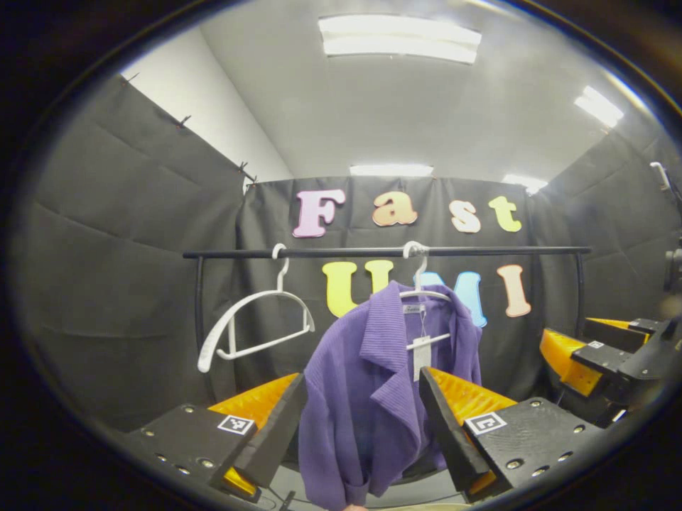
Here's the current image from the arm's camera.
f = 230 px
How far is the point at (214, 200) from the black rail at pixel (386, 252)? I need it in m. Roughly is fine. 1.14
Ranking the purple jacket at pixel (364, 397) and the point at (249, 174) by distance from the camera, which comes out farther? point at (249, 174)
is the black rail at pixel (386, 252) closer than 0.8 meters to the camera yes
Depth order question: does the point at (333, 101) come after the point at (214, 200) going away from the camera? yes
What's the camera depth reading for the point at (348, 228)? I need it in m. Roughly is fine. 1.20
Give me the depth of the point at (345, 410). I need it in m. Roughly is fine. 0.23
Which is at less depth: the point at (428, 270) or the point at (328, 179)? point at (428, 270)
